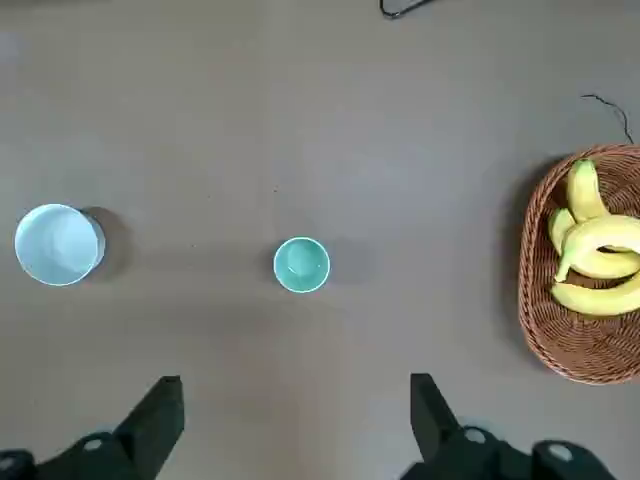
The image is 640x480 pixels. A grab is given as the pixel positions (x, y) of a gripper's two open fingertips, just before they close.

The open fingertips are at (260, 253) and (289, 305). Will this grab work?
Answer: No

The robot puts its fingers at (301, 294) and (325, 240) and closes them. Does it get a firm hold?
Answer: Yes

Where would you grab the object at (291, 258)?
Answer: [[275, 280], [334, 268]]

